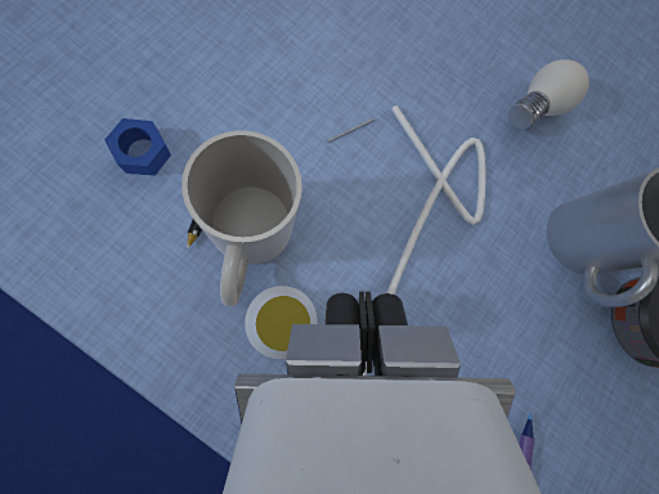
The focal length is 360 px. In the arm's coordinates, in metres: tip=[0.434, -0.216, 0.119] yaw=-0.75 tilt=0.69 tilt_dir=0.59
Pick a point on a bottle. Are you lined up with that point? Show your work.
Bottle: pixel (277, 319)
Where the gripper would land if it went straight down: (319, 313)
Gap right in the image ~ -0.037 m
Gap up in the image ~ -0.004 m
Image right, in the arm's axes = (cos(yaw), sin(yaw)) = (cos(-0.75), sin(-0.75)) = (0.732, -0.682)
Image up, in the arm's axes = (-sin(yaw), cos(yaw)) = (0.682, 0.732)
Move = gap right * image right + gap up * image up = -0.037 * (0.732, -0.682) + (-0.004) * (0.682, 0.732) = (-0.030, 0.022) m
Goal = tip + move = (0.434, -0.216) + (-0.030, 0.022) = (0.404, -0.194) m
Distance to move = sqrt((-0.030)**2 + 0.022**2) = 0.037 m
Lined up (within 0.02 m)? 0.037 >= 0.02, so no
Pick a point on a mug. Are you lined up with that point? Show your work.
Mug: pixel (242, 201)
Where the gripper would land if it went straight down: (319, 313)
Gap right in the image ~ -0.068 m
Gap up in the image ~ 0.092 m
Image right, in the arm's axes = (cos(yaw), sin(yaw)) = (cos(-0.75), sin(-0.75)) = (0.732, -0.682)
Image up, in the arm's axes = (-sin(yaw), cos(yaw)) = (0.682, 0.732)
Move = gap right * image right + gap up * image up = -0.068 * (0.732, -0.682) + 0.092 * (0.682, 0.732) = (0.013, 0.114) m
Goal = tip + move = (0.434, -0.216) + (0.013, 0.114) = (0.447, -0.102) m
Distance to move = sqrt(0.013**2 + 0.114**2) = 0.115 m
Lined up (within 0.02 m)? 0.115 >= 0.02, so no
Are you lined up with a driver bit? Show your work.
Driver bit: pixel (350, 130)
Where the gripper would land if it went straight down: (319, 313)
Gap right in the image ~ 0.026 m
Gap up in the image ~ 0.167 m
Image right, in the arm's axes = (cos(yaw), sin(yaw)) = (cos(-0.75), sin(-0.75)) = (0.732, -0.682)
Image up, in the arm's axes = (-sin(yaw), cos(yaw)) = (0.682, 0.732)
Move = gap right * image right + gap up * image up = 0.026 * (0.732, -0.682) + 0.167 * (0.682, 0.732) = (0.133, 0.105) m
Goal = tip + move = (0.434, -0.216) + (0.133, 0.105) = (0.567, -0.111) m
Distance to move = sqrt(0.133**2 + 0.105**2) = 0.169 m
Lined up (within 0.02 m)? 0.169 >= 0.02, so no
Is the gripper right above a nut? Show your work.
Nut: pixel (135, 134)
Where the gripper would land if it went straight down: (319, 313)
Gap right in the image ~ -0.156 m
Gap up in the image ~ 0.142 m
Image right, in the arm's axes = (cos(yaw), sin(yaw)) = (cos(-0.75), sin(-0.75)) = (0.732, -0.682)
Image up, in the arm's axes = (-sin(yaw), cos(yaw)) = (0.682, 0.732)
Move = gap right * image right + gap up * image up = -0.156 * (0.732, -0.682) + 0.142 * (0.682, 0.732) = (-0.017, 0.210) m
Goal = tip + move = (0.434, -0.216) + (-0.017, 0.210) = (0.417, -0.006) m
Distance to move = sqrt((-0.017)**2 + 0.210**2) = 0.211 m
Lined up (within 0.02 m)? 0.211 >= 0.02, so no
